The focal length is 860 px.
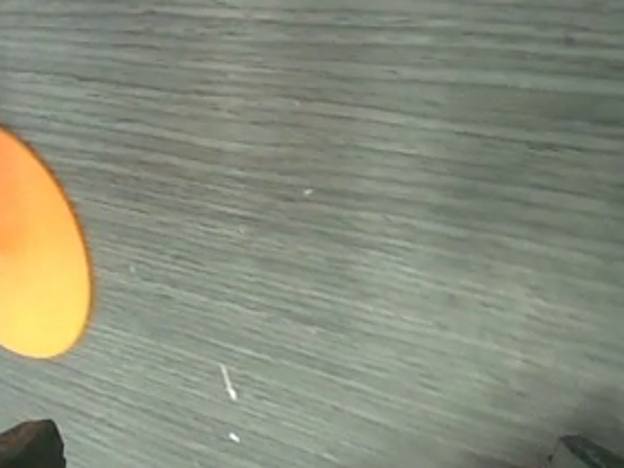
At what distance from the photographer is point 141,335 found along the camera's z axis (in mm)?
241

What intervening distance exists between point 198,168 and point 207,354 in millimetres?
52

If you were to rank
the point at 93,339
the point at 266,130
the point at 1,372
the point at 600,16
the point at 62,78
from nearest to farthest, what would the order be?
1. the point at 600,16
2. the point at 266,130
3. the point at 62,78
4. the point at 93,339
5. the point at 1,372

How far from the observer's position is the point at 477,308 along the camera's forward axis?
0.588ft

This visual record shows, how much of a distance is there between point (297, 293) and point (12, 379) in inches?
5.18

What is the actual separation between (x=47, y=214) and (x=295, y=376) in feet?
0.283

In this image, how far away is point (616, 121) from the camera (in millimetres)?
153

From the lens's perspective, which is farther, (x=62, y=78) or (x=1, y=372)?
(x=1, y=372)

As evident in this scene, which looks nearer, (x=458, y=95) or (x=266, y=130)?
(x=458, y=95)

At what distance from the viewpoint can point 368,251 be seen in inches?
7.48

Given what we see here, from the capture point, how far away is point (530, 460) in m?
0.183

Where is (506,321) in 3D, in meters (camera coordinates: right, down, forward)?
(0.040, 0.018, 0.177)

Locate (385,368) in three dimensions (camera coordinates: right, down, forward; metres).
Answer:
(0.017, 0.031, 0.198)

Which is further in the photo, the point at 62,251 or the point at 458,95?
the point at 62,251

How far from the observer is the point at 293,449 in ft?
0.732

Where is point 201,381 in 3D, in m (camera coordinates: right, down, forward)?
(-0.030, 0.041, 0.234)

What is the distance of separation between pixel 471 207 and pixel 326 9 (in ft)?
0.160

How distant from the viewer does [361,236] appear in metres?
0.190

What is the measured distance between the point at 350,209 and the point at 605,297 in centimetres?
5.7

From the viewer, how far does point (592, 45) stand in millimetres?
152

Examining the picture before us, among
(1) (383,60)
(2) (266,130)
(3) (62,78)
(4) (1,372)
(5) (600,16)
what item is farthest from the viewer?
(4) (1,372)

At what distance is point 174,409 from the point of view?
0.244m

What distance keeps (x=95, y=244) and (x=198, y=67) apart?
6.7 cm
